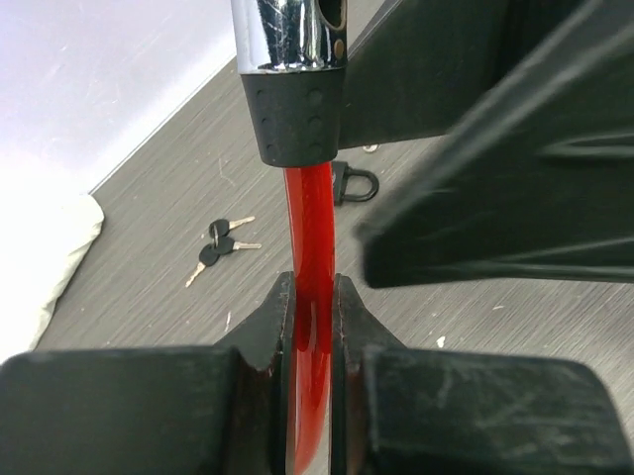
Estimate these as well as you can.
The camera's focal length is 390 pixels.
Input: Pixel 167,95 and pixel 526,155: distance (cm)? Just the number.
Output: 64
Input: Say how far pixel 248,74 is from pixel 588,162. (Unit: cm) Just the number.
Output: 7
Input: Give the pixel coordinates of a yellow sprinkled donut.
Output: no yellow sprinkled donut visible
